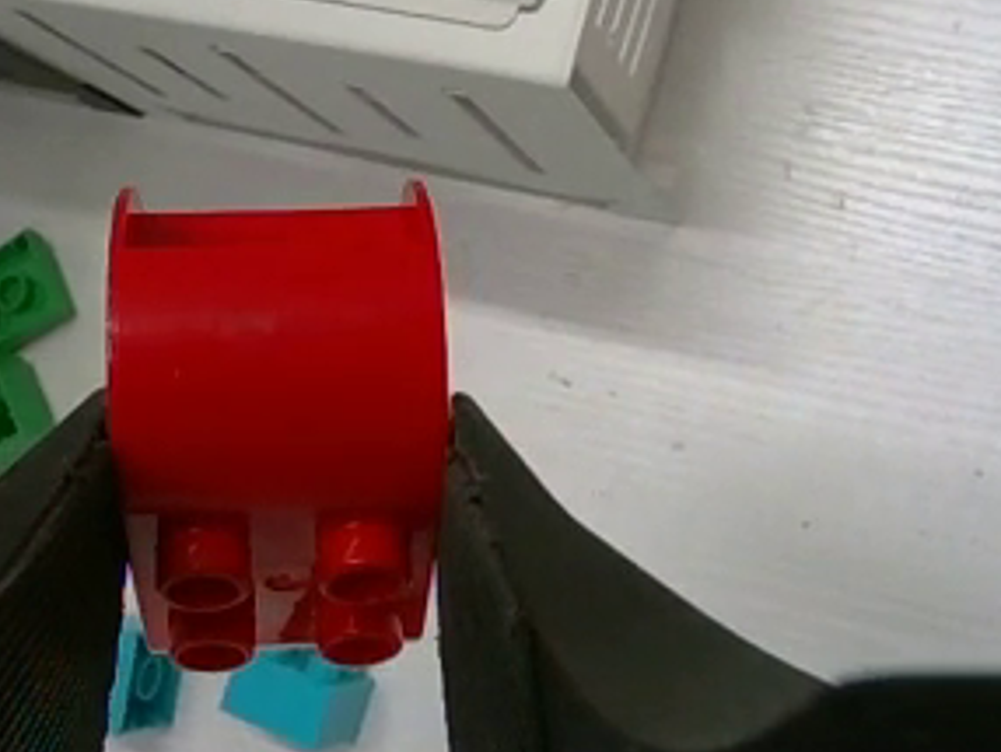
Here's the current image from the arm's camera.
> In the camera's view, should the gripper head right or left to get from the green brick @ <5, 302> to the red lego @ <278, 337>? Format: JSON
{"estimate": "right"}
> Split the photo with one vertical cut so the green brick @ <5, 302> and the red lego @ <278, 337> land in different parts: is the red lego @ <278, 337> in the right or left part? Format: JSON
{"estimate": "right"}
